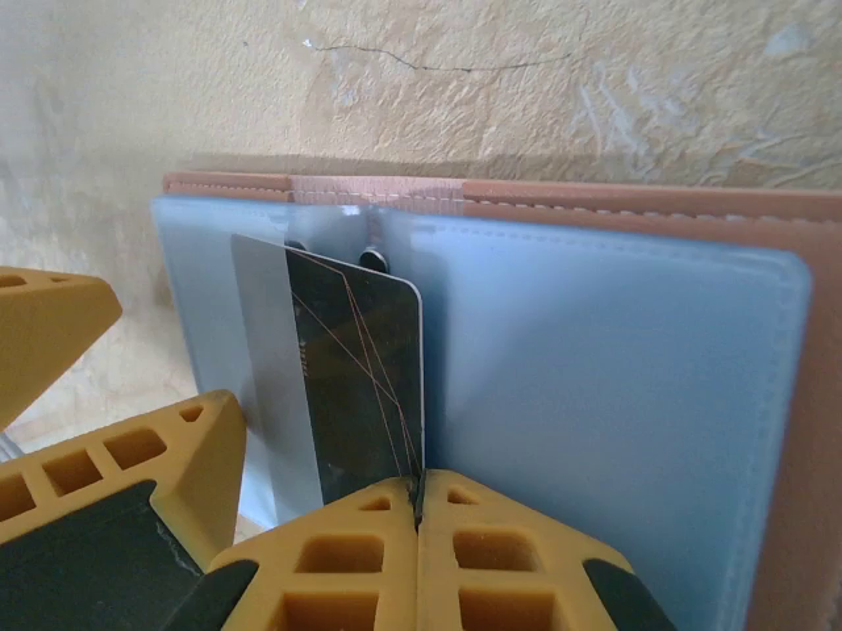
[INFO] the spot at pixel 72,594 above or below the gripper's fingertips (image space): Below
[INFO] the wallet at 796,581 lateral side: Right
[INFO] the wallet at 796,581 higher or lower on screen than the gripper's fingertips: Lower
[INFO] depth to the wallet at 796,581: 7 cm
